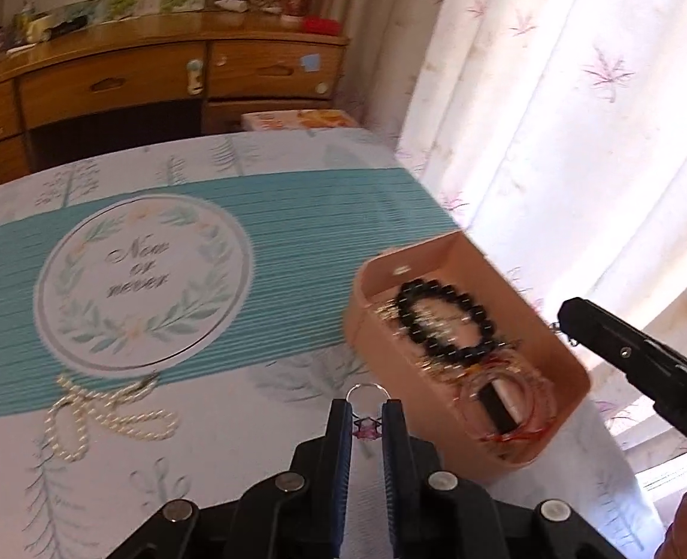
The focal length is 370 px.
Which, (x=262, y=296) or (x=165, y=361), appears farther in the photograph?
(x=262, y=296)

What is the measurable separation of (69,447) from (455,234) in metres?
0.34

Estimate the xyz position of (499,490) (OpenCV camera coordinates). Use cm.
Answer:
(10.6, 14.4, 20.7)

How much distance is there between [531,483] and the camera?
21.3 cm

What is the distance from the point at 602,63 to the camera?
0.948ft

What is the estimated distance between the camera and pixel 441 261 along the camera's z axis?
331 mm

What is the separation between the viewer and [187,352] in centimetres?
23.8

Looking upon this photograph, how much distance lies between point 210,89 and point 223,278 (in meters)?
0.72

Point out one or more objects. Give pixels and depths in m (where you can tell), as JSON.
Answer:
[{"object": "black bead bracelet", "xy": [447, 322]}, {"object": "box", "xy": [468, 352], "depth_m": 0.261}, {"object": "pearl necklace", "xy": [105, 418]}, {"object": "wooden dresser", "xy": [138, 89], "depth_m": 0.701}, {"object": "pink stone", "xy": [367, 406], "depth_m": 0.238}]

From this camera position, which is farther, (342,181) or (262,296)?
(342,181)

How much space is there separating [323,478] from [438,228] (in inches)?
13.92

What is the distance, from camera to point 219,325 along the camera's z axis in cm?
25.9

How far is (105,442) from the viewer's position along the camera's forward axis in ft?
0.59

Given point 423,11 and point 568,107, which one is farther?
point 423,11

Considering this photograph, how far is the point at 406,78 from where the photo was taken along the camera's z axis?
71.2cm

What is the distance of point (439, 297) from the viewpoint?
0.31 metres

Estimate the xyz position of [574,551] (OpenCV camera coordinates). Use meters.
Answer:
(0.042, 0.049, 0.043)

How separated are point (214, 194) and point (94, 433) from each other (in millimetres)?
260
